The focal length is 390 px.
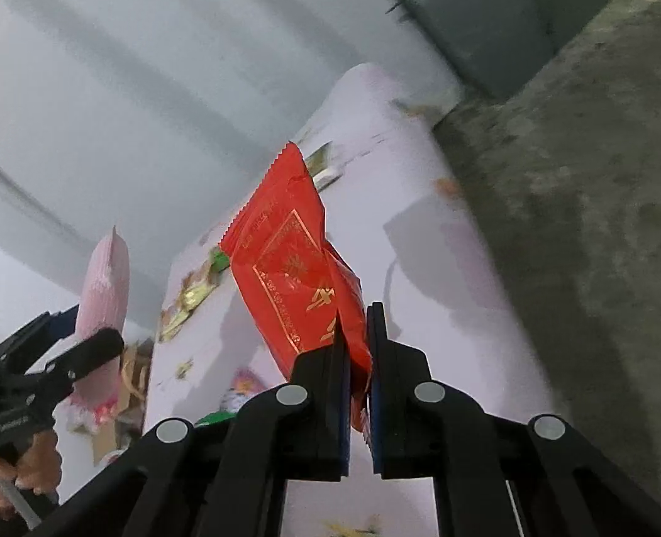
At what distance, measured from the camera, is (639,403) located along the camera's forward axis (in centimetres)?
45.7

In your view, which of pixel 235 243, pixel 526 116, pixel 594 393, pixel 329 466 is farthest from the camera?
pixel 526 116

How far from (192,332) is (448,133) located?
0.913 meters

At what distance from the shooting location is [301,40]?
2.892 ft

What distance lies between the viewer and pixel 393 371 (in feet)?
0.297

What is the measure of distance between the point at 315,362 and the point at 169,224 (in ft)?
4.084

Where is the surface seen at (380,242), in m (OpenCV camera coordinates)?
(0.047, -0.024, 0.363)

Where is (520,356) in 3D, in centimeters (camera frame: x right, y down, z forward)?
(13.8, 6.8, 25.7)

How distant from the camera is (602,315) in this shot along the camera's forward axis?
57.0 centimetres

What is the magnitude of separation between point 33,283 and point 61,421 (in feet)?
2.131

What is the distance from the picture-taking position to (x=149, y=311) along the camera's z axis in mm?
1373

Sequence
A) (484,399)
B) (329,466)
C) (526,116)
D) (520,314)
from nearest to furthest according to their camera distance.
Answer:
(329,466), (484,399), (520,314), (526,116)

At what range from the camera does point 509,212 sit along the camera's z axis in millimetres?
818

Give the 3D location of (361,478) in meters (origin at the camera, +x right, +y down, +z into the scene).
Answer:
(0.020, 0.157, 0.258)

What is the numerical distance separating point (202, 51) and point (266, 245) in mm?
957

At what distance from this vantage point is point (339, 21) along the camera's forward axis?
2.833 ft

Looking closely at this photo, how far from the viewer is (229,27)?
823 millimetres

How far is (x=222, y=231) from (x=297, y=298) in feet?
1.921

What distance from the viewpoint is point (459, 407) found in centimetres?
7.5

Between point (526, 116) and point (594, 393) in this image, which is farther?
point (526, 116)

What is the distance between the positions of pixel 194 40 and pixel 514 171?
0.884 m

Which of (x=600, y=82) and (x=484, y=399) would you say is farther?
(x=600, y=82)
